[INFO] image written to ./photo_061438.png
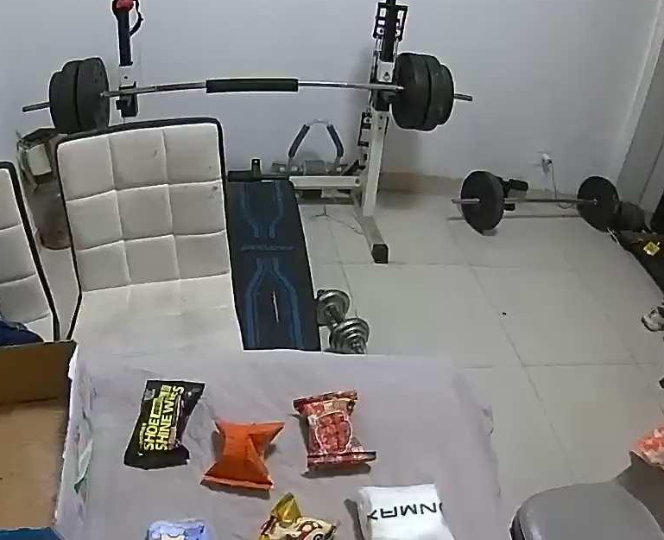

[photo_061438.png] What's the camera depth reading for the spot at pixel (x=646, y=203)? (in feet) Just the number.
9.7
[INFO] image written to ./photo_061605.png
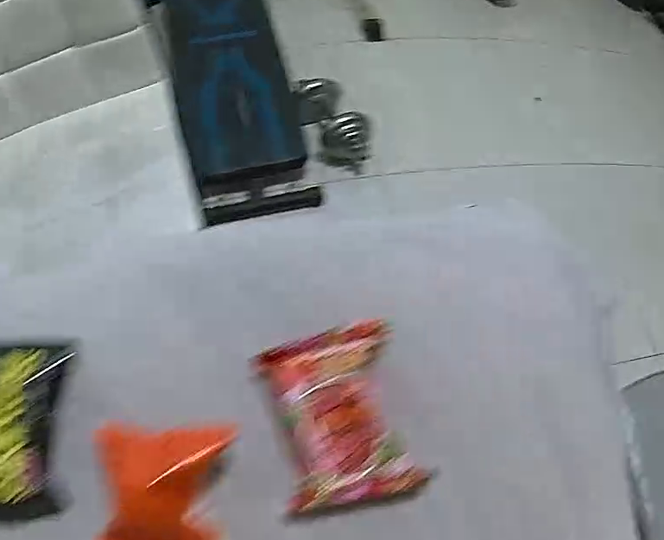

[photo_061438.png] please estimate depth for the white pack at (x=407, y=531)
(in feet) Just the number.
1.7
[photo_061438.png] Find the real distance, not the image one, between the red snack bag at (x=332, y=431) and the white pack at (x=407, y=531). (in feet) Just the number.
0.6
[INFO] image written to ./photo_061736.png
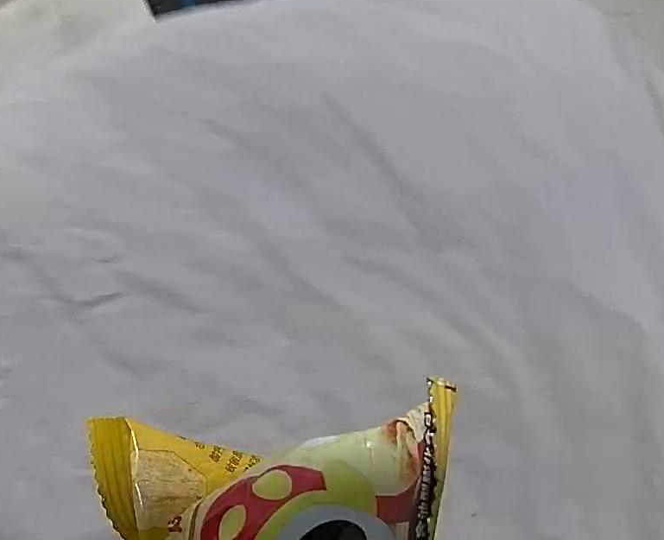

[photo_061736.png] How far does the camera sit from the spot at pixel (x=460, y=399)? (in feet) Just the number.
0.7
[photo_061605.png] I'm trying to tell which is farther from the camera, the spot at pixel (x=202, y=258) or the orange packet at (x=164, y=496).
spot at pixel (x=202, y=258)
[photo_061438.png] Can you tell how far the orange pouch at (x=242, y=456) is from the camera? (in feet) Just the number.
1.9
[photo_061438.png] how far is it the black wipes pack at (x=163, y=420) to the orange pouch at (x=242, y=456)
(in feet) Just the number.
0.4
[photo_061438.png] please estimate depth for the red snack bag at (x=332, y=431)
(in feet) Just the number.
2.1
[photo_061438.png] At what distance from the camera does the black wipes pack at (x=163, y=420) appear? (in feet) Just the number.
2.1
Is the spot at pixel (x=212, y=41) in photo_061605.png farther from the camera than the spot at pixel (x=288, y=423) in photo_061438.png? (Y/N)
Y
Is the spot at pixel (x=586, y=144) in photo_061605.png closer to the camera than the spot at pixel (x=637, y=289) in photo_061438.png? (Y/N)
Y
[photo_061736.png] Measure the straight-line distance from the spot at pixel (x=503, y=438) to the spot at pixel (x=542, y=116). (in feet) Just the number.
0.5
